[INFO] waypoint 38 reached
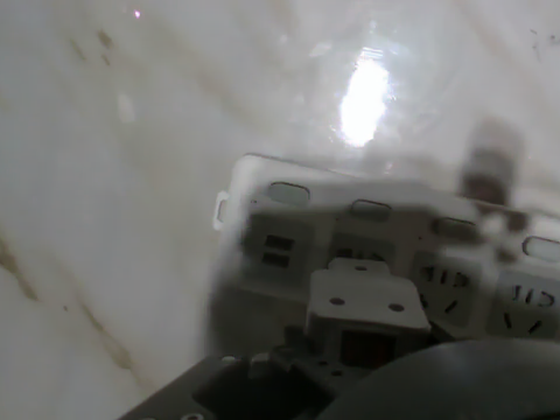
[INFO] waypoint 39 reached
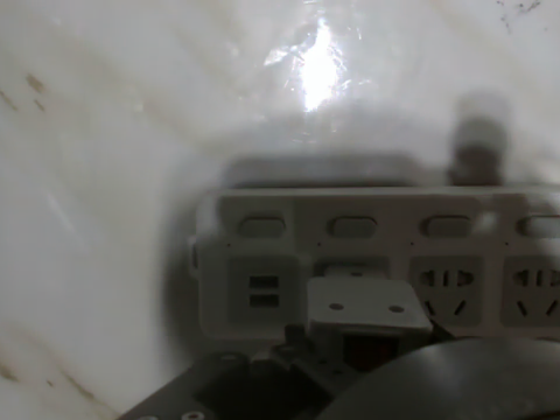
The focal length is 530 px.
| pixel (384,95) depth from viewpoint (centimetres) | 26.2 |
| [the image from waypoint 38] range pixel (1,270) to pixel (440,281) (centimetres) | 25.1 |
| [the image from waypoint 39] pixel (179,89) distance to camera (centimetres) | 26.2 |
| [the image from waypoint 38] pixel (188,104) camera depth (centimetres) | 29.5 |
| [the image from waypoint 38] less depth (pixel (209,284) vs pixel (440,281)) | pixel (440,281) |
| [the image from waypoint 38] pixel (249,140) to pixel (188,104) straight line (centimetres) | 4.0 |
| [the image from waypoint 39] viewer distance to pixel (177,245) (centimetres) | 27.5 |
